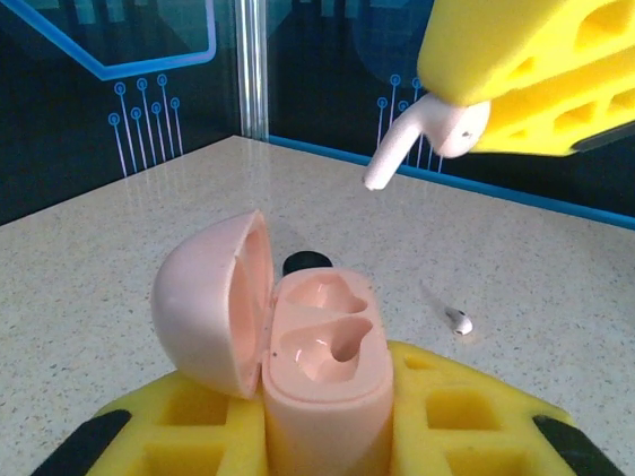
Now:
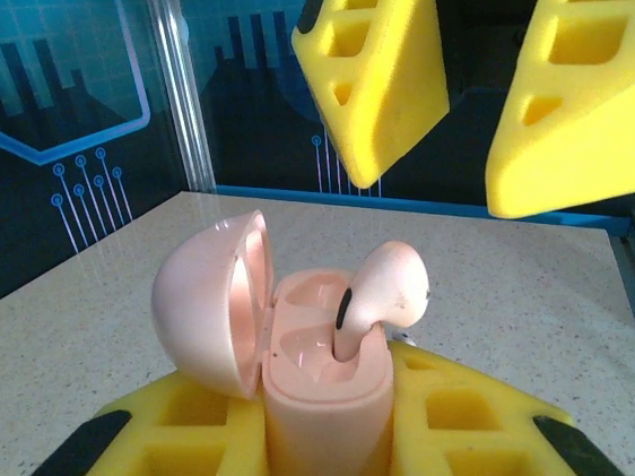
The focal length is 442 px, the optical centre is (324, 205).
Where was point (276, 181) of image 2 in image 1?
[331, 139]
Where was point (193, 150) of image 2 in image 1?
[252, 94]
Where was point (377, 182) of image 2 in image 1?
[439, 158]
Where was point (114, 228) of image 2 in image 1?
[164, 159]
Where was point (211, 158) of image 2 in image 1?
[269, 106]
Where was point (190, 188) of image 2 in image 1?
[242, 133]
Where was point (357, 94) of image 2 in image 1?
moved
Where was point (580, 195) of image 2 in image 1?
moved
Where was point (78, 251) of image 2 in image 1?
[126, 175]
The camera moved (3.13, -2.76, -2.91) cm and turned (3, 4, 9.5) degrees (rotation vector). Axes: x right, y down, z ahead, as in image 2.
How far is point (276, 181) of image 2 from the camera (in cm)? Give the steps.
Match in image 1: (331, 139)
Lens distortion: small
Without the rotation = (331, 139) rotated by (-3, -4, -9.5) degrees = (291, 165)
Disparity in y = 165 - 181 = -16 px
Pixels from centre = 165 - 205 = -40 px
Depth = (focal length × move down - pixels from centre × move ahead) / disparity = (442 × (-2.76) - (-40) × (-2.91)) / (-16) = (-1219.92 - 116.4) / (-16) = -1336.32 / (-16) = 83.5 cm
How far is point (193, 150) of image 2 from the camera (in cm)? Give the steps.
Match in image 1: (252, 94)
Lens distortion: small
Without the rotation = (252, 94) rotated by (-3, -4, -9.5) degrees = (205, 133)
Disparity in y = 133 - 150 = -17 px
Pixels from centre = 133 - 205 = -72 px
Depth = (focal length × move down - pixels from centre × move ahead) / disparity = (442 × (-2.76) - (-72) × (-2.91)) / (-17) = (-1219.92 - 209.52) / (-17) = -1429.44 / (-17) = 84.1 cm
